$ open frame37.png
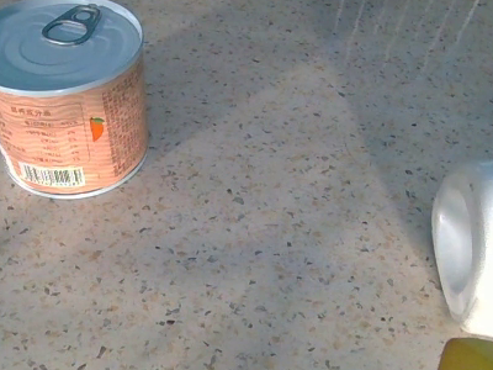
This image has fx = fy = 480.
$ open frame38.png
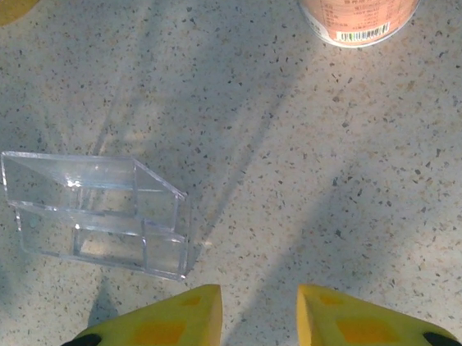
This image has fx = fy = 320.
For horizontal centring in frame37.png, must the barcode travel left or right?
right
